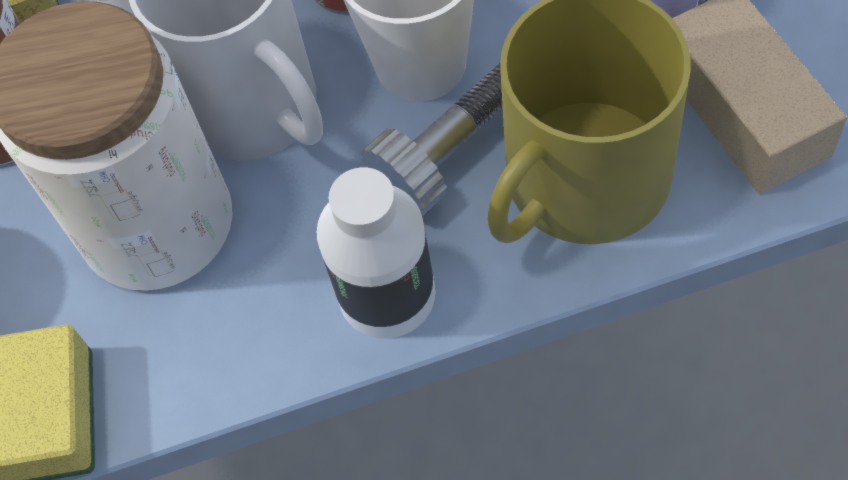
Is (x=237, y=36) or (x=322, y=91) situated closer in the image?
(x=237, y=36)

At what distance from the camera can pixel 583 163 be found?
61.3 cm

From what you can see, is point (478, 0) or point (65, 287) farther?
point (478, 0)

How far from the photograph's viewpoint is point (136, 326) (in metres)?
0.687

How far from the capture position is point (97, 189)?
1.949ft

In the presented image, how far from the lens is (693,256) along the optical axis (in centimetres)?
67.8

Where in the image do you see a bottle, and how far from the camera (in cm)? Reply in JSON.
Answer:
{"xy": [376, 254], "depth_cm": 60.0}

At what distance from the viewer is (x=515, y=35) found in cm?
62.9

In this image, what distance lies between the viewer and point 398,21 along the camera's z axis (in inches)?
25.79

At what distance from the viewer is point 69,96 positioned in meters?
0.576

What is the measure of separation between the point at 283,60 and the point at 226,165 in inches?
4.30

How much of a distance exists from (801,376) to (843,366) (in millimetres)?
50

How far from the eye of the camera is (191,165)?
63.2 cm

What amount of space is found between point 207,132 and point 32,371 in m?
0.161

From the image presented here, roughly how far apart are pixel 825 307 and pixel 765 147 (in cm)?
92.2

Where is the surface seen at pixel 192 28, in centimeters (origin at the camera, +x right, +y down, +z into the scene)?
(-13.0, -11.9, 72.5)

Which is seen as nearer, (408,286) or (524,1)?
(408,286)

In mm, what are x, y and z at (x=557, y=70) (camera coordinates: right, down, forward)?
(71, -91, 690)
